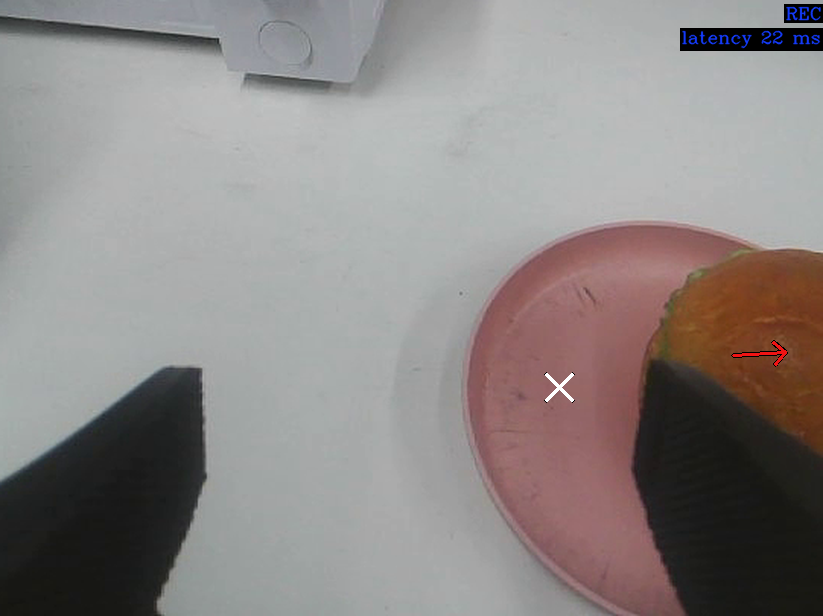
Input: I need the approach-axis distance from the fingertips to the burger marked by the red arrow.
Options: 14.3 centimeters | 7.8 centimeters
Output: 14.3 centimeters
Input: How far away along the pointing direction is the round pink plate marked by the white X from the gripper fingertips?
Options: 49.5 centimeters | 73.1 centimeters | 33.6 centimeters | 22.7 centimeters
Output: 22.7 centimeters
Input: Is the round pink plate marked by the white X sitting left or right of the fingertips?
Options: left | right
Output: right
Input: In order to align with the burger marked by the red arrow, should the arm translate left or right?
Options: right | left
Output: right
